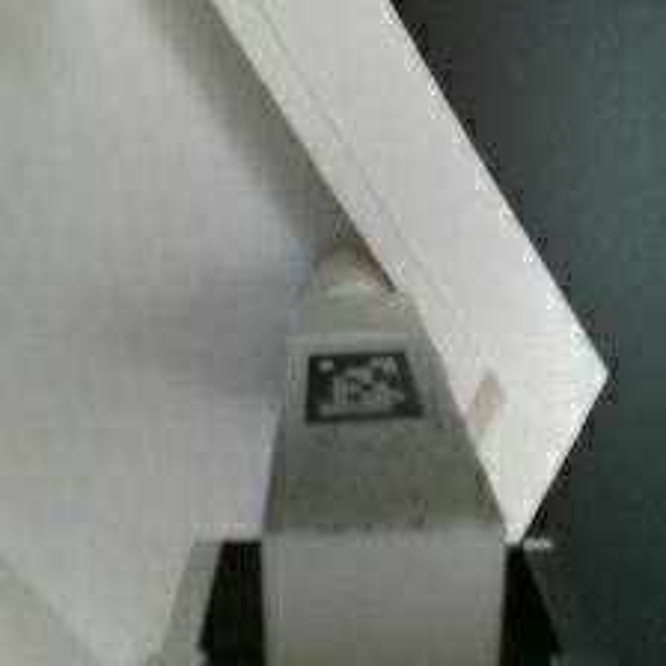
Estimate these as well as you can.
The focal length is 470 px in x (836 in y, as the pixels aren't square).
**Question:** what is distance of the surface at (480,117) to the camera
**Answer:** 142 mm

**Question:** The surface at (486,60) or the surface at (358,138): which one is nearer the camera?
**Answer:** the surface at (358,138)

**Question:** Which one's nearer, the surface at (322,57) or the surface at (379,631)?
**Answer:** the surface at (379,631)

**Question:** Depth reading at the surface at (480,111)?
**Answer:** 141 mm

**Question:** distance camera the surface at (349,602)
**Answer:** 62 mm

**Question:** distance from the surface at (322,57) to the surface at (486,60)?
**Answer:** 56 mm

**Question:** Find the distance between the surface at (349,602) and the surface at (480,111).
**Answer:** 106 mm

